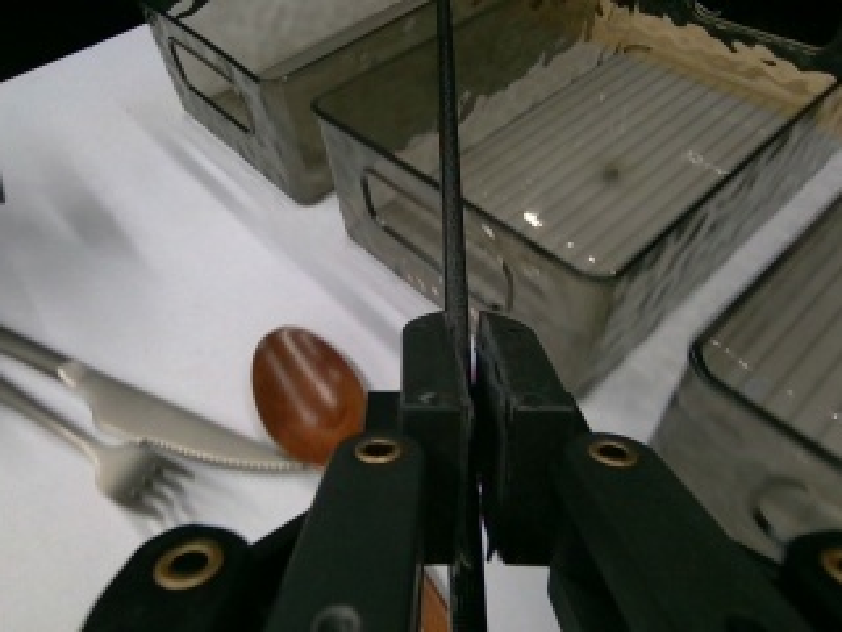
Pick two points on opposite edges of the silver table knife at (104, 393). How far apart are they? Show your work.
Actual size ≈ 1.9 cm
Opposite edges: (93, 418), (112, 378)
Size in pixels = √((112 − 93)² + (418 − 378)²) = 44 px
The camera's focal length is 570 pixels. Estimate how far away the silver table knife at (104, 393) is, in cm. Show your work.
Depth = focal length × actual size ÷ size in pixels = 570 × 1.9 ÷ 44 = 24.6 cm
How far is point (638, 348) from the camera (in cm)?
24.2
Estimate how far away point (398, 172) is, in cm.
21.5
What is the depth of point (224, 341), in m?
0.268
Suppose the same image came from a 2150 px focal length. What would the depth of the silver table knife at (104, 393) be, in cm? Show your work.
Depth = focal length × actual size ÷ size in pixels = 2150 × 1.9 ÷ 44 = 92.8 cm
